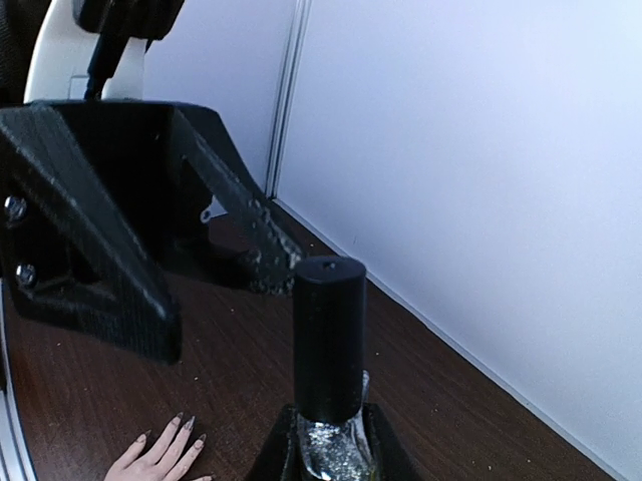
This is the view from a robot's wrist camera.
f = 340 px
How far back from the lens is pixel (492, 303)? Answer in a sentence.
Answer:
The z-distance from the camera to pixel (492, 303) is 56.5 cm.
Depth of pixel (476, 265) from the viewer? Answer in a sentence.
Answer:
Pixel (476, 265) lies at roughly 57.3 cm from the camera.
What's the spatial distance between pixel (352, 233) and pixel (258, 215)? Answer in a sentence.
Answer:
distance from pixel (352, 233) to pixel (258, 215) is roughly 68.9 cm
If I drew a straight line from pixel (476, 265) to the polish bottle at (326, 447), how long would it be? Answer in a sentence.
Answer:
The polish bottle at (326, 447) lies at a distance from pixel (476, 265) of about 57.6 cm.
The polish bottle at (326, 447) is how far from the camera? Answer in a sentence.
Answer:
The depth of the polish bottle at (326, 447) is 6.5 cm.
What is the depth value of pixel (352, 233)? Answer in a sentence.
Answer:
The camera is separated from pixel (352, 233) by 77.5 cm.
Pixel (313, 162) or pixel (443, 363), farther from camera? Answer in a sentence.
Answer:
Of pixel (313, 162) and pixel (443, 363), the one with the larger depth is pixel (313, 162).
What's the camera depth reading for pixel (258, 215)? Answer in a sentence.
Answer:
The range from the camera to pixel (258, 215) is 9.0 cm.
